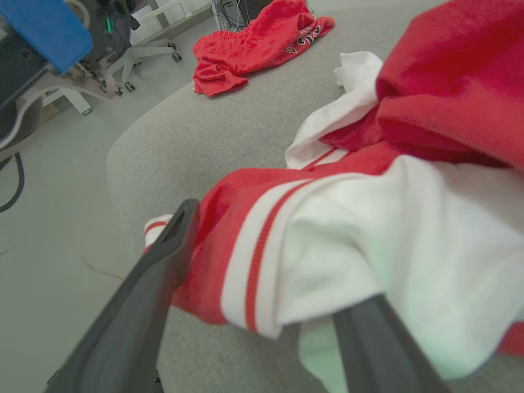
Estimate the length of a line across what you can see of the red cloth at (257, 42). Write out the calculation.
True span: about 17.8 cm
Edges: (193, 76), (312, 15)
Span in the image = sqrt((312 - 193)^2 + (76 - 15)^2) = 134 px
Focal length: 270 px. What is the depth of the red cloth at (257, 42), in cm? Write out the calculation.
Distance from the camera = focal length * true span / span in the image = 270 * 17.8 / 134 = 35.9 cm
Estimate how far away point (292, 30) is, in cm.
32.4
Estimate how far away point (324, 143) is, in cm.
17.9
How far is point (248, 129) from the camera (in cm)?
26.3
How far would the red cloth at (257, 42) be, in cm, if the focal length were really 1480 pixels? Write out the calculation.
Distance from the camera = focal length * true span / span in the image = 1480 * 17.8 / 134 = 196.6 cm
